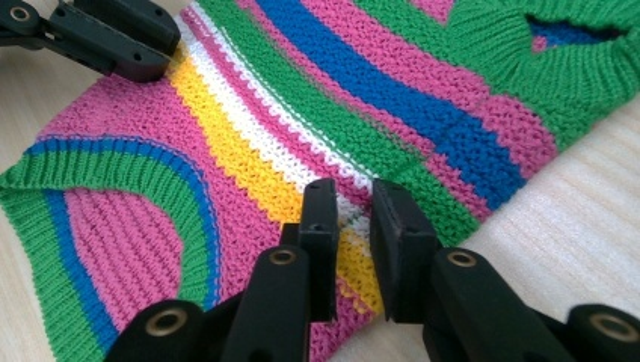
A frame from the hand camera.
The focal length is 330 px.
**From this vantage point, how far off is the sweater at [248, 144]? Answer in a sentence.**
I'd say 11.0 centimeters.

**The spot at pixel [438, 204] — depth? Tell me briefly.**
Depth: 8.7 centimeters.

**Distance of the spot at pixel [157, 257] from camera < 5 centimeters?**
Nope.

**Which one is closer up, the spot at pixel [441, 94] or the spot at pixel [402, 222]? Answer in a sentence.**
It's the spot at pixel [402, 222].

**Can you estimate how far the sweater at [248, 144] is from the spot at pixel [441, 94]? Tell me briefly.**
Just about 6.2 centimeters.

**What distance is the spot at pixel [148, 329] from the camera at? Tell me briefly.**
5.1 centimeters or so.

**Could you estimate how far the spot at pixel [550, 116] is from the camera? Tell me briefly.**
Estimated at 8.6 centimeters.

